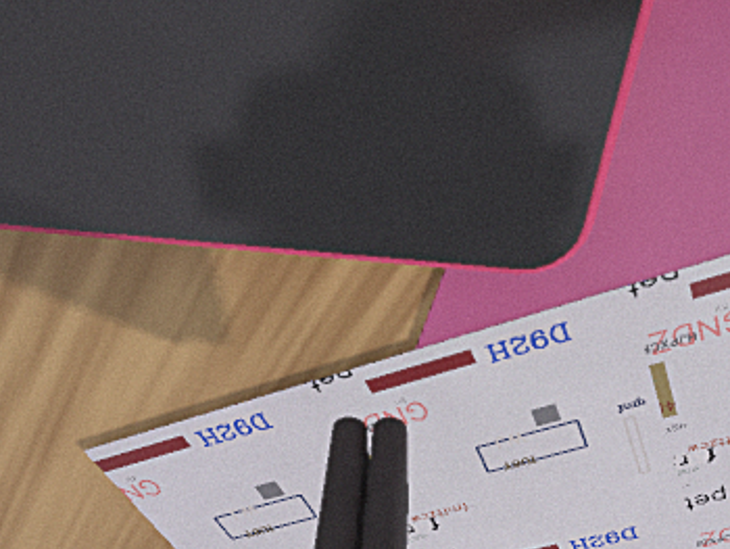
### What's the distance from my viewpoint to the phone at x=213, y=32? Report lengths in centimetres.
I'd say 10.7 centimetres.

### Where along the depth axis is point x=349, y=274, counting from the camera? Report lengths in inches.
5.4 inches from the camera.

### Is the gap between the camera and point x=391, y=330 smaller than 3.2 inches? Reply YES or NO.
NO

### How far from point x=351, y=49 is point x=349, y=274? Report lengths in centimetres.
They're about 4.4 centimetres apart.

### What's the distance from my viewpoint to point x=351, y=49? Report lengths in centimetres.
Close to 10.7 centimetres.

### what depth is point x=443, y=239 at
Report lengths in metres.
0.122 metres from the camera.

